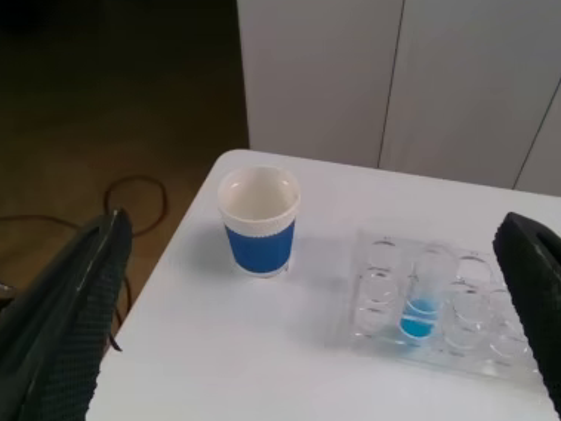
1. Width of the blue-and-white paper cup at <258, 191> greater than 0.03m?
yes
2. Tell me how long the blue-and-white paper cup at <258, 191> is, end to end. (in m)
roughly 0.108m
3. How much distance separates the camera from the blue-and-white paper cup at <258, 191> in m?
roughly 0.457m
